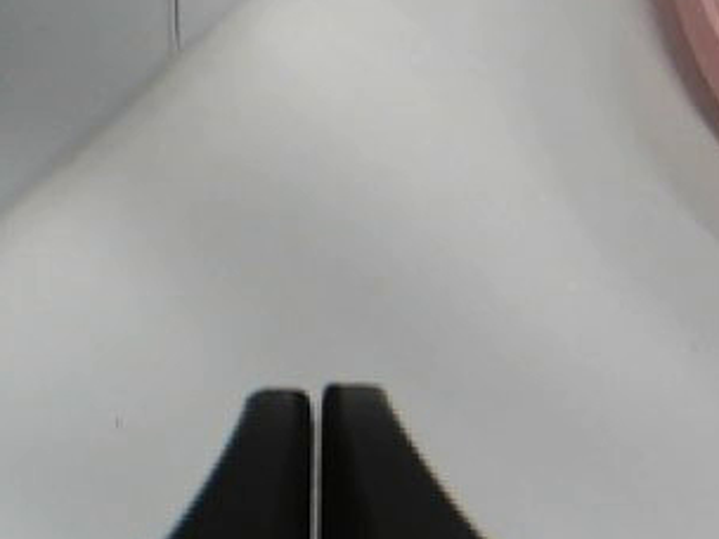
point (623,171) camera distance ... 0.317 metres
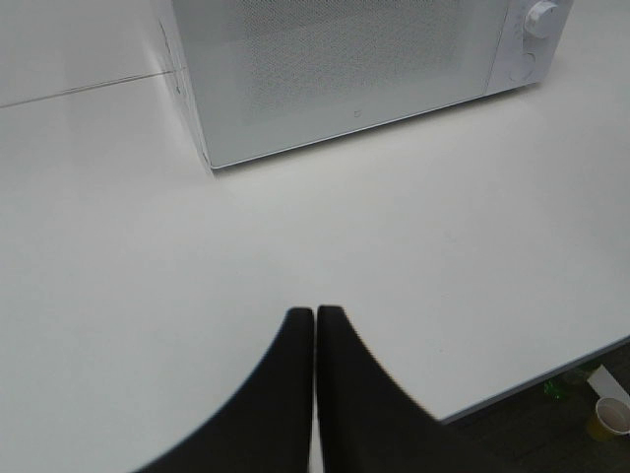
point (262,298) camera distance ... 0.427 metres
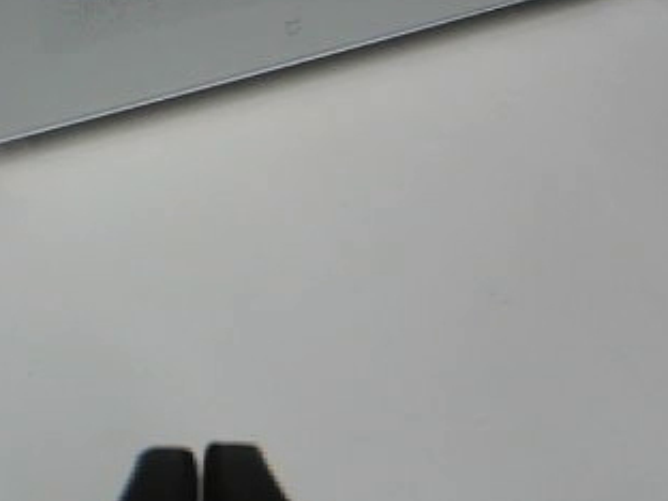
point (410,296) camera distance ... 0.476 metres
